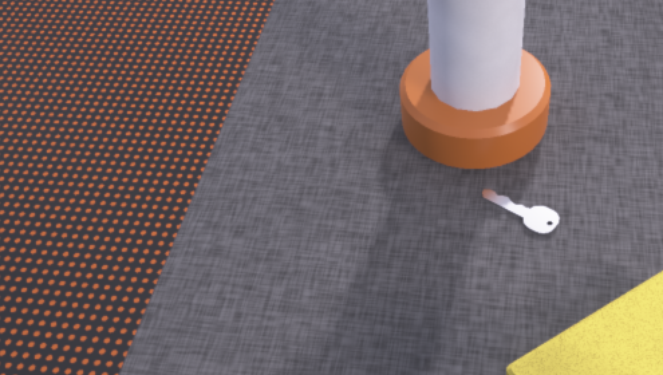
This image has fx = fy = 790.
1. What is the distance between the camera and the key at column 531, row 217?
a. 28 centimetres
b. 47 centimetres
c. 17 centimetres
b.
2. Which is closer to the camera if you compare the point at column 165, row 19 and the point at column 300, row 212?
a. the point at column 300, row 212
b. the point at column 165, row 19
a.
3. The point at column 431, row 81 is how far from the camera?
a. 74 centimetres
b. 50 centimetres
b.
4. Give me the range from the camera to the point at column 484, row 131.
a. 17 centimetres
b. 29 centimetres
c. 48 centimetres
c.
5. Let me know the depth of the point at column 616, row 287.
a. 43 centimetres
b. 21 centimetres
a.
